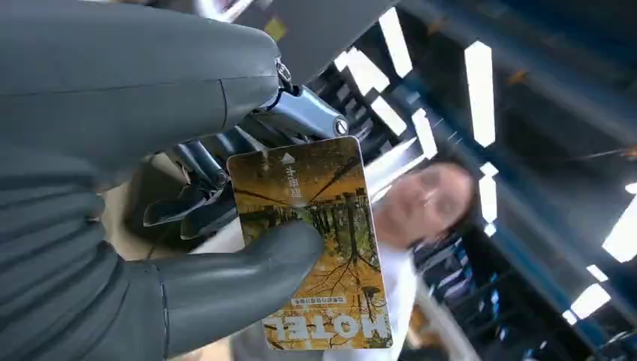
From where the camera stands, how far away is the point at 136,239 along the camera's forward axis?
447mm

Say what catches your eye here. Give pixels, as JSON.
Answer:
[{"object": "card", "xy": [345, 259]}]
